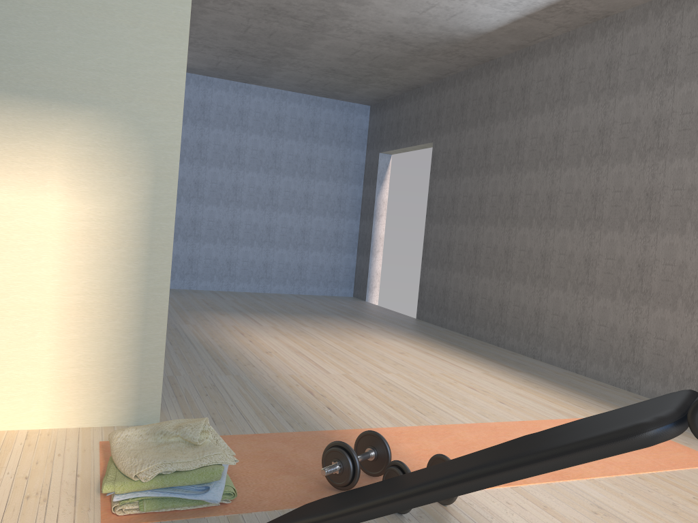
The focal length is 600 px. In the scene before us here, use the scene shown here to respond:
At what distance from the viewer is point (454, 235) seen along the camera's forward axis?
253 inches

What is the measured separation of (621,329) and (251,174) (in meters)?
5.24

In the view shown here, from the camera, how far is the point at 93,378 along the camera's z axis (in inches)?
102

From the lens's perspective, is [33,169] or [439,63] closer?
[33,169]

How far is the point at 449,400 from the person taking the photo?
3.59 meters

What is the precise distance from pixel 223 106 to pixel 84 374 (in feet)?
19.3

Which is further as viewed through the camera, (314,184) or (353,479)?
(314,184)

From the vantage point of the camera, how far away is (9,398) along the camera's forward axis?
8.14 feet

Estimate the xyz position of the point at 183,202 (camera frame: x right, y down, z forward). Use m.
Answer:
(-2.13, -0.76, 7.78)

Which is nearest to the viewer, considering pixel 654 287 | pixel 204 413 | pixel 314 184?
pixel 204 413

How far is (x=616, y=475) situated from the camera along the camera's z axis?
8.52 feet

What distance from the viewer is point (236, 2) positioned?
506 cm

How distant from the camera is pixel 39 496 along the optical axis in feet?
6.40

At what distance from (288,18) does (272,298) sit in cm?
360

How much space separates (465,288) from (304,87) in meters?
3.55

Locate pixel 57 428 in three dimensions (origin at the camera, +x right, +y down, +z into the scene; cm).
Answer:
(-123, 71, 256)

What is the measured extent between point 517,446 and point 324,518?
0.47m

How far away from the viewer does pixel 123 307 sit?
2624 mm

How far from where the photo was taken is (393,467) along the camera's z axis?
2067mm

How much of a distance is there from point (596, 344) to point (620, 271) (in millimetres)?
586

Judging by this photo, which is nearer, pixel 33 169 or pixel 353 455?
pixel 353 455

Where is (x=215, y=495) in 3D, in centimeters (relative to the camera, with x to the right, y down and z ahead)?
(-43, 75, 193)

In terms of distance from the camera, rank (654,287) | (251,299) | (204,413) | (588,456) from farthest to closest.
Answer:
1. (251,299)
2. (654,287)
3. (204,413)
4. (588,456)
